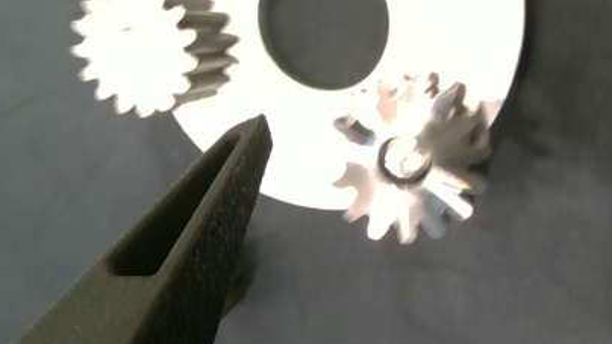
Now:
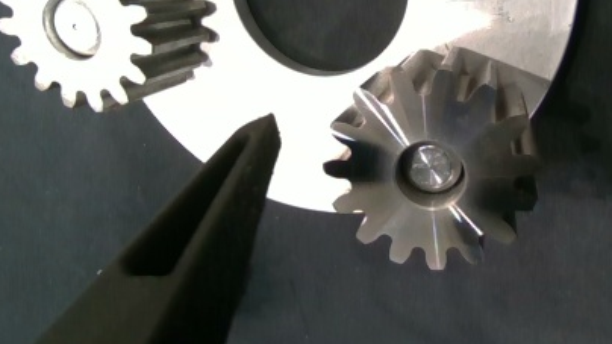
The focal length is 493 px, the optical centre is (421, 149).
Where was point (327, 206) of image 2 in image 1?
[325, 201]
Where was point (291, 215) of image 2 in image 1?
[293, 212]
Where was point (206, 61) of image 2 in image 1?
[228, 82]
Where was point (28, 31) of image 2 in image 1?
[97, 53]
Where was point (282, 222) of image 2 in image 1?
[286, 218]
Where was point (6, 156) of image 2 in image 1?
[59, 162]
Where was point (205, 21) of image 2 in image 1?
[229, 51]
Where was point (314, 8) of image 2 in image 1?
[319, 40]
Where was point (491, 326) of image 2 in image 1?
[463, 314]
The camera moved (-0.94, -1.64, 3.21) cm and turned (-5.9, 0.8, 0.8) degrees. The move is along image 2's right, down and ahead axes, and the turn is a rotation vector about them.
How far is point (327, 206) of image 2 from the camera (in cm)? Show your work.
Same point in image 1: (325, 201)
Lens distortion: small
Without the rotation = (325, 201) rotated by (5.9, -0.8, -0.8) degrees = (319, 151)
Disparity in y = 151 - 206 = -55 px
Pixels from centre = 151 - 149 = 2 px
Depth = (focal length · move down - pixels from centre · move ahead) / disparity = (493 · (-1.64) - 2 · 3.21) / (-55) = (-808.52 - 6.42) / (-55) = -814.94 / (-55) = 14.8 cm
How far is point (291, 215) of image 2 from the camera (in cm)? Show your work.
Same point in image 1: (293, 212)
Lens distortion: small
Without the rotation = (293, 212) rotated by (5.9, -0.8, -0.8) degrees = (287, 163)
Disparity in y = 163 - 215 = -52 px
Pixels from centre = 163 - 149 = 14 px
Depth = (focal length · move down - pixels from centre · move ahead) / disparity = (493 · (-1.64) - 14 · 3.21) / (-52) = (-808.52 - 44.94) / (-52) = -853.46 / (-52) = 16.4 cm
